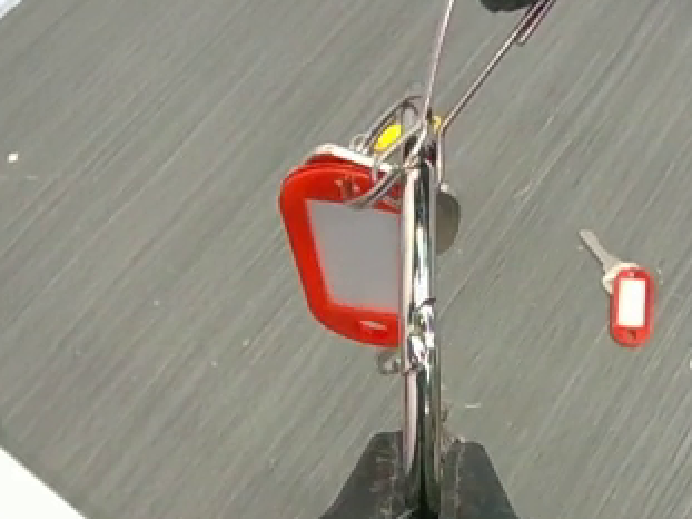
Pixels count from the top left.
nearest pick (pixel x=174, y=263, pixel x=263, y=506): Pixel x=263, y=506
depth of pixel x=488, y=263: 20.2 inches
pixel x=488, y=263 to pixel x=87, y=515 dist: 10.3 inches
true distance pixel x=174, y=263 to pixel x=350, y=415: 6.0 inches
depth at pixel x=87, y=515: 18.3 inches
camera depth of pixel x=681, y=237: 19.8 inches
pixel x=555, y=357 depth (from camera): 18.6 inches
